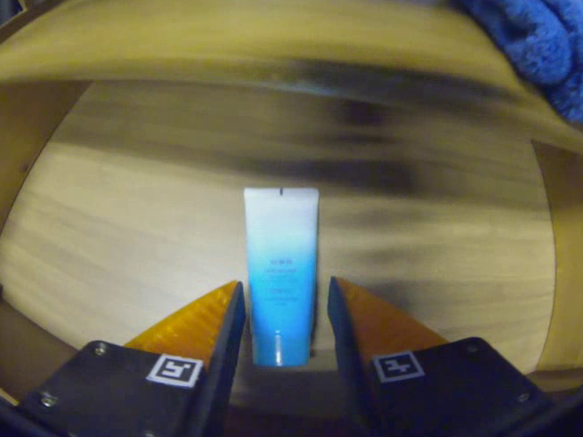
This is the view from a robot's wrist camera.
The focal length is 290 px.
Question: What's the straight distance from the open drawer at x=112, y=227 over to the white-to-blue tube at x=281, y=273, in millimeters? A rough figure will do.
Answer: ~119 millimetres.

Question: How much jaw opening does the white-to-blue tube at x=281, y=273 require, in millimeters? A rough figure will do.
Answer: ~33 millimetres.

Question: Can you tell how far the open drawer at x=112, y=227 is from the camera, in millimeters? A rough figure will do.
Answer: ~164 millimetres.

